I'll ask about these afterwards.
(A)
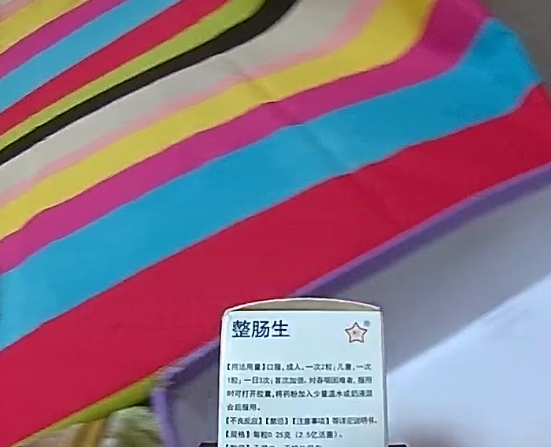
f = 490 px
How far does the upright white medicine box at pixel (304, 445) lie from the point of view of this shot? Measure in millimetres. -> About 97 millimeters
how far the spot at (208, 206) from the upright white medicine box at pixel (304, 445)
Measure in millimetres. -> About 198 millimeters
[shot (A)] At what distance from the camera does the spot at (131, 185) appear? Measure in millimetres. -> About 316 millimeters
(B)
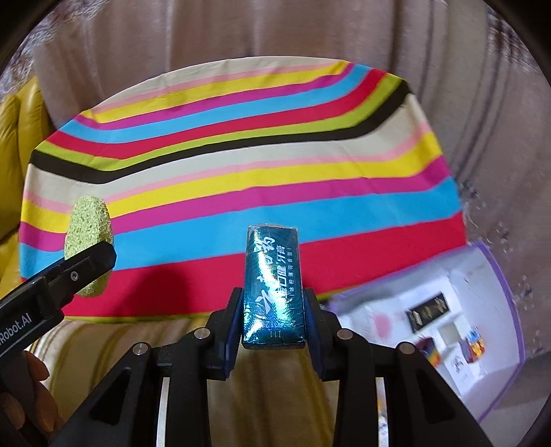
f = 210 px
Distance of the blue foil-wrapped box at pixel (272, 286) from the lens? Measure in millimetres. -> About 109 millimeters
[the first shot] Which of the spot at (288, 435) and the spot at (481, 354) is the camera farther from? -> The spot at (481, 354)
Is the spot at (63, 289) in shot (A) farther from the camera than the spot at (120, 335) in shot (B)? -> Yes
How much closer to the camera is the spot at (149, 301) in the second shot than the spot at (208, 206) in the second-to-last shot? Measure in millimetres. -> 78 millimeters
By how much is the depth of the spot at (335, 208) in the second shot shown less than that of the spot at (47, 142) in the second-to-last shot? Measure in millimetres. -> 133 millimeters
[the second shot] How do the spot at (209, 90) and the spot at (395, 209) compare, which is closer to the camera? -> The spot at (395, 209)
